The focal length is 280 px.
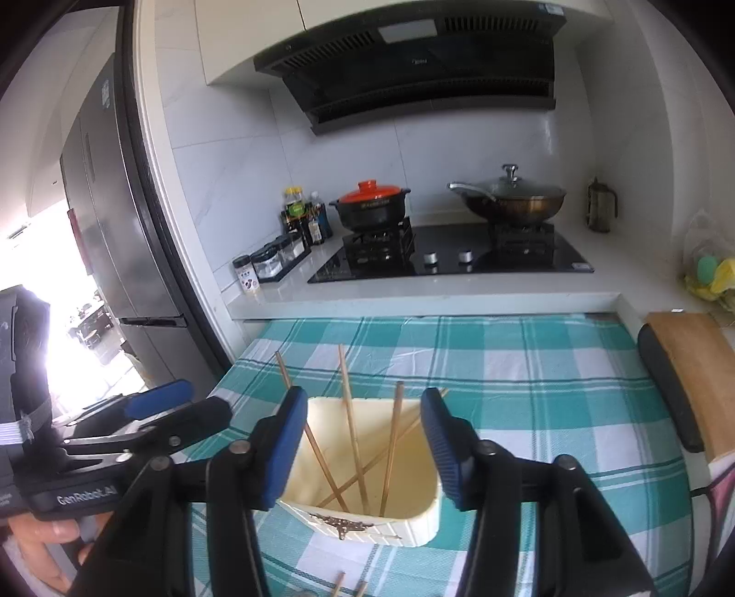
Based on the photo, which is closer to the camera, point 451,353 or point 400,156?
point 451,353

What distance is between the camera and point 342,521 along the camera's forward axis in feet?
0.637

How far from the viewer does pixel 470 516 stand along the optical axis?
251 mm

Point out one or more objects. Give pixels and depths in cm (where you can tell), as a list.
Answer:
- cream utensil holder (414, 519): 17.1 cm
- cutting board (689, 363)

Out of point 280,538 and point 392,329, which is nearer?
point 280,538

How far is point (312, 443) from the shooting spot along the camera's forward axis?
0.286 m

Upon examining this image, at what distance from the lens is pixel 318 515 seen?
0.200m

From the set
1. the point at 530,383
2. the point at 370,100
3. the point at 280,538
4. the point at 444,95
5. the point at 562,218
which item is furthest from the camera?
the point at 562,218

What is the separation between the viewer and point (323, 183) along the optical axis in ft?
3.516

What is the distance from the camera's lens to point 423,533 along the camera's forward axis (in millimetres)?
205

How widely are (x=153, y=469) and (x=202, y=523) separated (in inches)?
14.64

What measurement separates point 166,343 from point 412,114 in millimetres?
1316

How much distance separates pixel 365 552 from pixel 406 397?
25.1cm

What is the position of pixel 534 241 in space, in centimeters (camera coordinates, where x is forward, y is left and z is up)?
(64.1, -46.4, 20.5)

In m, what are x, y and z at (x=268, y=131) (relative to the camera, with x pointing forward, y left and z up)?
(0.920, 0.379, 0.756)

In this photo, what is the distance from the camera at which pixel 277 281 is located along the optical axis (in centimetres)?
84.5

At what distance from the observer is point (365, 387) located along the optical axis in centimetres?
47.5

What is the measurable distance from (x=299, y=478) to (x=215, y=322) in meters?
0.613
